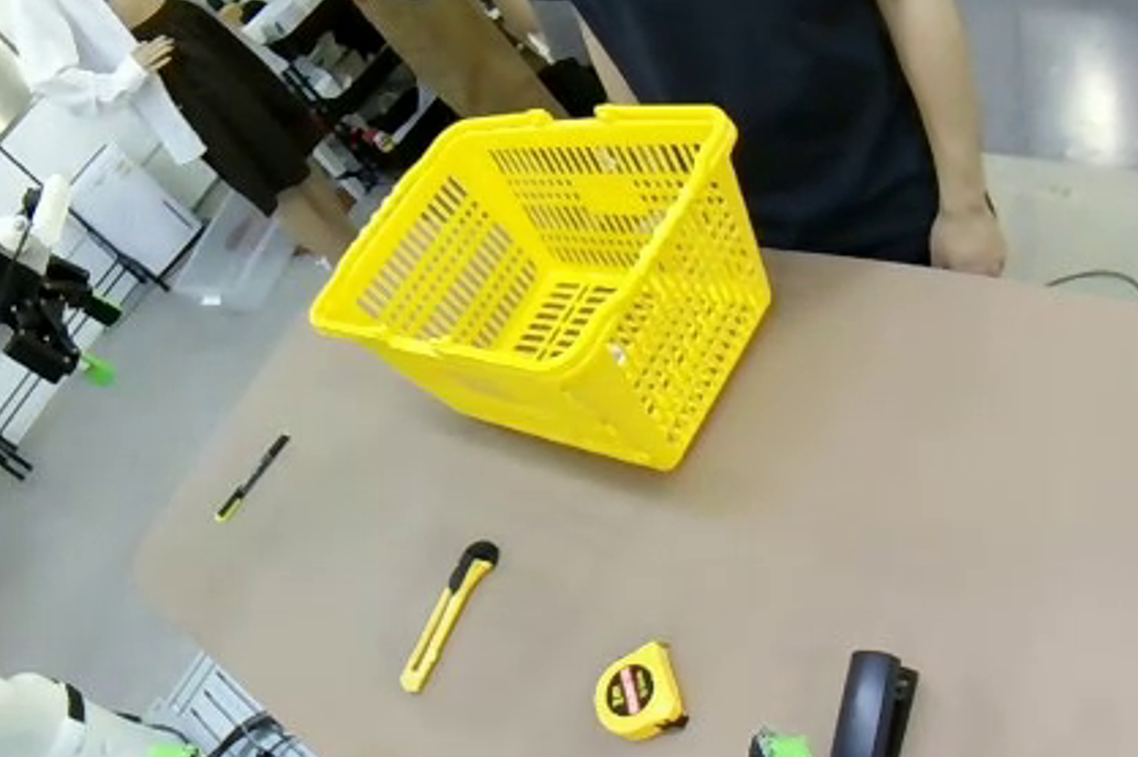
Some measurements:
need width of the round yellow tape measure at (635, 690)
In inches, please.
2.5 inches, roughly.
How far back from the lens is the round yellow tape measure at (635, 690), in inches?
About 26.3 inches from the camera.
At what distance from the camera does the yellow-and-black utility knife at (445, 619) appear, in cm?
It's roughly 83.2 centimeters from the lens.
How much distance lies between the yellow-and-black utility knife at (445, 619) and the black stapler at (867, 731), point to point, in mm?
My estimate is 398 millimeters.
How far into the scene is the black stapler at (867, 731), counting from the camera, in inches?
Maybe 20.6 inches.
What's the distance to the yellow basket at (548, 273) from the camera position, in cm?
Roughly 100.3 centimeters from the viewpoint.
